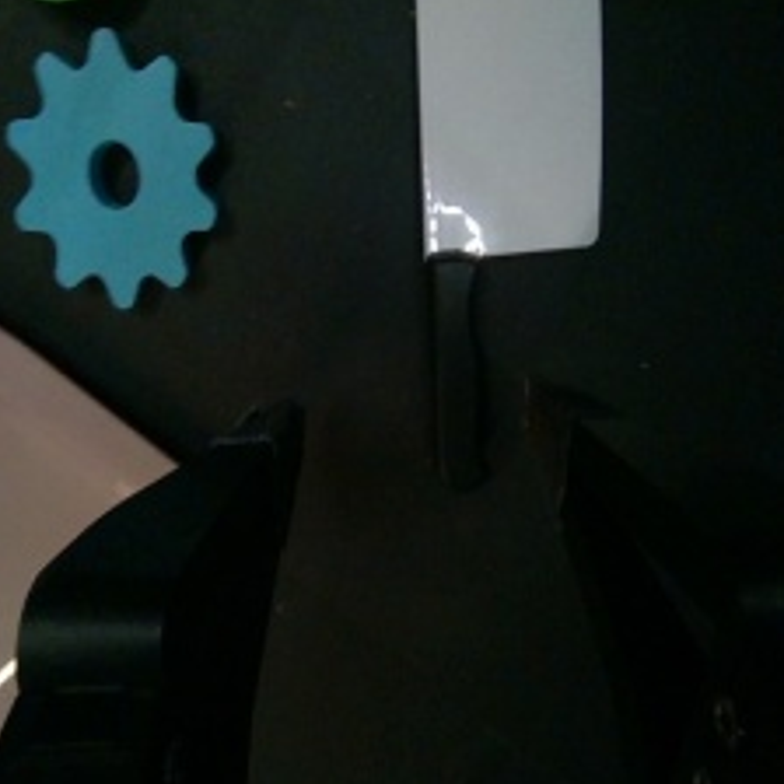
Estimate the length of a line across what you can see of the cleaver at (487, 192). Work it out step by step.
Actual size ≈ 5.4 cm
Edges: (425, 194), (596, 189)
Size in pixels = √((596 - 425)² + (194 - 189)²) = 171 px
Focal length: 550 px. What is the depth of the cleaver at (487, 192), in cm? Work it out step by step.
Distance = focal length × actual size / size in pixels = 550 × 5.4 / 171 = 17.4 cm
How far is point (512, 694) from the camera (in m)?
0.199
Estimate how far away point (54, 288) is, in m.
0.167
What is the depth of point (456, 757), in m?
0.202
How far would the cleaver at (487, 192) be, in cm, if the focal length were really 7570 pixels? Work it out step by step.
Distance = focal length × actual size / size in pixels = 7570 × 5.4 / 171 = 239.1 cm
